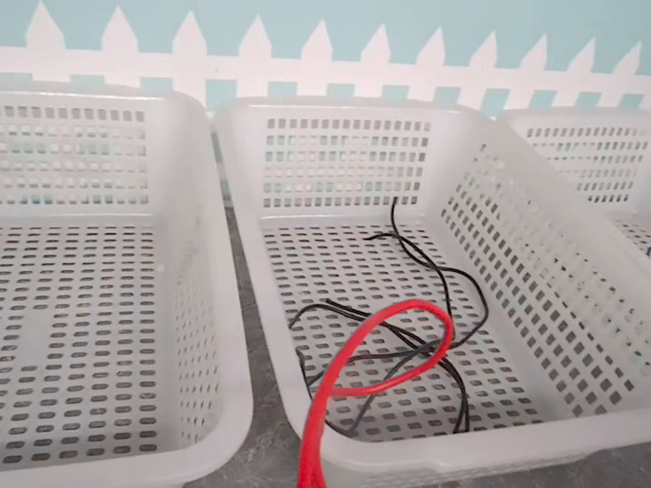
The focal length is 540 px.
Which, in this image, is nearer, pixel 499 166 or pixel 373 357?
pixel 373 357

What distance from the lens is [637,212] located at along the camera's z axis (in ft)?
2.153

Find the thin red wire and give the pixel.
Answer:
[305,477]

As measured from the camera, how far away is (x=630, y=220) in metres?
0.647

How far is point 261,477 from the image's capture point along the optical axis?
32.7 centimetres

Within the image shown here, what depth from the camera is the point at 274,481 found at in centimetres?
32.7

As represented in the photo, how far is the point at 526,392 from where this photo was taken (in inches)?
16.45

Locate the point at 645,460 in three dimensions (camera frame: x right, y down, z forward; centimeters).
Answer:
(23.0, 14.8, 39.6)

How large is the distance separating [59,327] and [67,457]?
101 millimetres

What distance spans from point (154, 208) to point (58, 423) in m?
0.220

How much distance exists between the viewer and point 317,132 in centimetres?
51.0

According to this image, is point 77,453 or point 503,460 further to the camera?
point 77,453

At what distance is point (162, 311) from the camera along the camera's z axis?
1.336ft

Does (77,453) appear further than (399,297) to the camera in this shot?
No

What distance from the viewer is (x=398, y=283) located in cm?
48.6

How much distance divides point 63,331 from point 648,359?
39.7 centimetres

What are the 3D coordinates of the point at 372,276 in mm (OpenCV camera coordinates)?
(40, 29, 488)

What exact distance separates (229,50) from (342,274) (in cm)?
21.7
